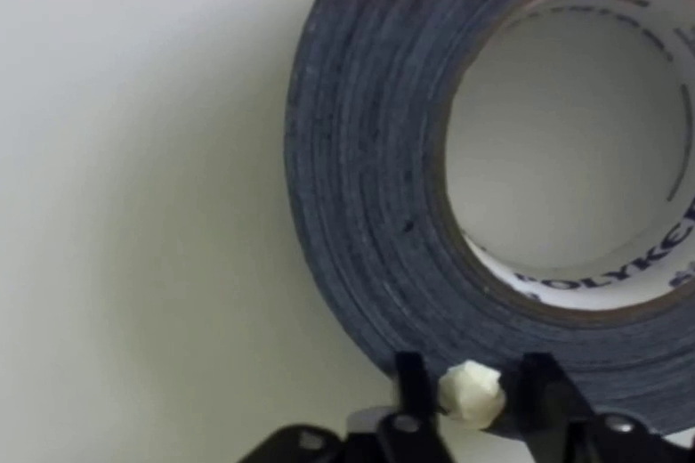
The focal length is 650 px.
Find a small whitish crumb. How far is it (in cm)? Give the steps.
Position in the image: (473, 395)
Endpoints: (439, 379), (504, 408)
Apparent size = sqrt((504 - 439)^2 + (408 - 379)^2) = 71 px
True size ≈ 1.8 cm
Depth = focal length * true size / apparent size = 650 * 1.8 / 71 = 16.5 cm
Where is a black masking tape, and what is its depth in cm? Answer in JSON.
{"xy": [384, 204], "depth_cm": 16.2}
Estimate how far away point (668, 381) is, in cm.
17.1
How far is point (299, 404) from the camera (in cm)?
23.2
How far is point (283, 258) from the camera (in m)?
0.216
